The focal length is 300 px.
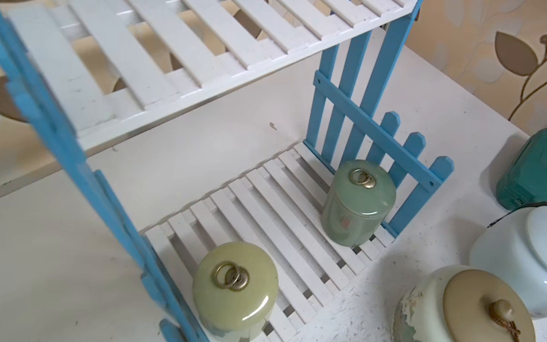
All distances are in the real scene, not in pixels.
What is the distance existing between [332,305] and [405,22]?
308 mm

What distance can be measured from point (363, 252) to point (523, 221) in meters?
0.199

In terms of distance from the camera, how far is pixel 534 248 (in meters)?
0.314

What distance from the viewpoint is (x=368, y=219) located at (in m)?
0.340

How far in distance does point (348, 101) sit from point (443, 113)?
13.63 inches

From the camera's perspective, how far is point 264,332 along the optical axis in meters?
0.342

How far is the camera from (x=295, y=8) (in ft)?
0.754

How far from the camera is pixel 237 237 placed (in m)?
0.408

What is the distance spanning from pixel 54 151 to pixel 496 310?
14.02 inches

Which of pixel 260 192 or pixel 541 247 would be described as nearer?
pixel 541 247

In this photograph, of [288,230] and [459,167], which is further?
[459,167]

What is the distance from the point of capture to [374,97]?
353 millimetres

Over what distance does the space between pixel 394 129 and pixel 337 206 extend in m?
0.107

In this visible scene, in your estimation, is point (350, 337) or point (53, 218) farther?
point (53, 218)

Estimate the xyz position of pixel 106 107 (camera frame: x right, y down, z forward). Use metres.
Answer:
(-0.079, -0.028, 0.158)

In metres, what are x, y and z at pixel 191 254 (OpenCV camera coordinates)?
(-0.102, 0.101, 0.391)

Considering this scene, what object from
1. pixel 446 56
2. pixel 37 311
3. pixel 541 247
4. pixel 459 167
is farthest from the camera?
pixel 446 56

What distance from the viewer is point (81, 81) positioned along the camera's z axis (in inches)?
6.52

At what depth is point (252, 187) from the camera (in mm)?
456

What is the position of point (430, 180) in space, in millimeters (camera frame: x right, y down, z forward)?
(177, 10, 325)

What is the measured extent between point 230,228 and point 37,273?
22.7 cm

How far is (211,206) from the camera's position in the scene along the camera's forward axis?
0.429m

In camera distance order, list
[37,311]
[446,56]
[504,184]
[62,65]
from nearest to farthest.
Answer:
1. [62,65]
2. [37,311]
3. [504,184]
4. [446,56]
